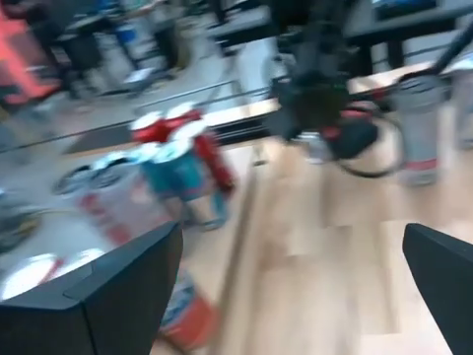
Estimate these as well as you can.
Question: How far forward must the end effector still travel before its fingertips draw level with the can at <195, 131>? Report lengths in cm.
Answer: 35.9 cm.

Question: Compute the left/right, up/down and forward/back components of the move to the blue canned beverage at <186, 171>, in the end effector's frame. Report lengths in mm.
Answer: Left by 112 mm, down by 74 mm, forward by 293 mm.

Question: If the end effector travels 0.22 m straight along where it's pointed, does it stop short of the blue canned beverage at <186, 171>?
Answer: Yes.

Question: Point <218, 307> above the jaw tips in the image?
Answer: No.

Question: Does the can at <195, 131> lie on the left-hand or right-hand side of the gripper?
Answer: Left.

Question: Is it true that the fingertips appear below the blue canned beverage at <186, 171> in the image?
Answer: Yes.

